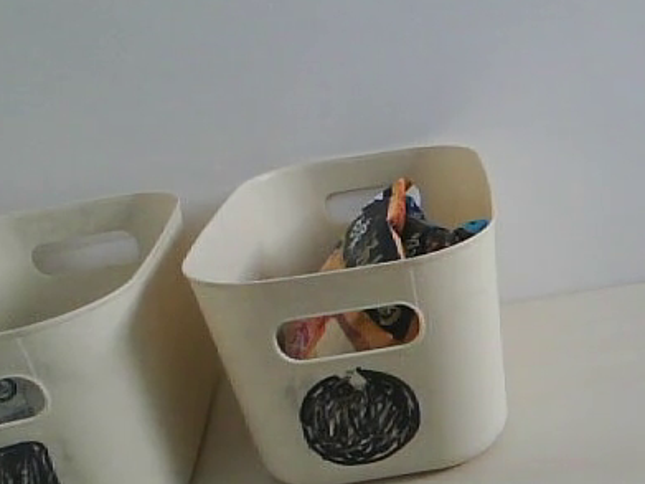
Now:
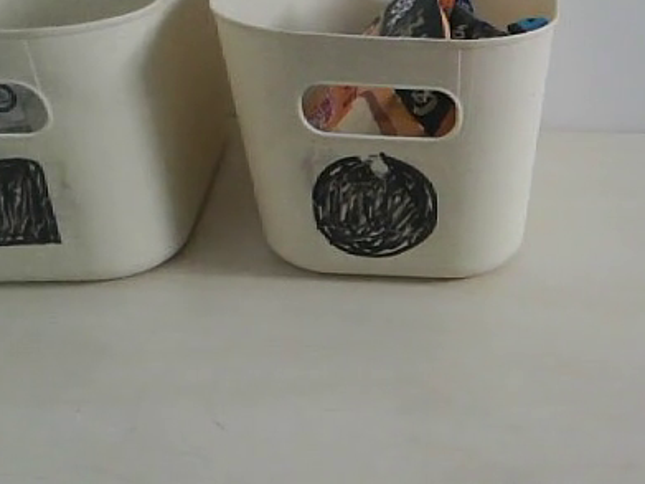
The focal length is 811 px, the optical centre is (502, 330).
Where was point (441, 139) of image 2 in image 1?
[410, 344]
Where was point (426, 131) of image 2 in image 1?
[395, 338]
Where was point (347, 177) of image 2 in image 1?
[329, 396]
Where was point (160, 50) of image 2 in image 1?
[144, 317]
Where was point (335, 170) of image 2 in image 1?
[317, 392]
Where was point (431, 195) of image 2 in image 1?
[410, 396]
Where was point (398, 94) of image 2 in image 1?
[364, 312]
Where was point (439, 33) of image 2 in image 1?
[392, 252]
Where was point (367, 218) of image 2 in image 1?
[354, 429]
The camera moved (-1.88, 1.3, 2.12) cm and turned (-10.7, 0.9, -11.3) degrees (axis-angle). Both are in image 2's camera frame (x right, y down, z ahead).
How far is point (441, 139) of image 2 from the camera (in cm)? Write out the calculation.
Same point in image 1: (410, 344)
Lens distortion: small
Corrected for the turn = (410, 344) rotated by (10.7, -0.9, 11.3) degrees = (410, 172)
Disparity in y = 172 - 139 = 33 px
Pixels from centre = 172 - 330 = -158 px
Depth = (focal length · move down - pixels from centre · move ahead) / disparity = (811 · 1.3 - (-158) · 2.12) / 33 = (1054.3 - (-334.96)) / 33 = 1389.26 / 33 = 42.1 cm
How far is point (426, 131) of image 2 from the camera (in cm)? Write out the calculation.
Same point in image 1: (395, 338)
Lens distortion: small
Corrected for the turn = (395, 338) rotated by (10.7, -0.9, 11.3) degrees = (396, 163)
Disparity in y = 163 - 131 = 32 px
Pixels from centre = 163 - 330 = -167 px
Depth = (focal length · move down - pixels from centre · move ahead) / disparity = (811 · 1.3 - (-167) · 2.12) / 32 = (1054.3 - (-354.04)) / 32 = 1408.34 / 32 = 44.0 cm
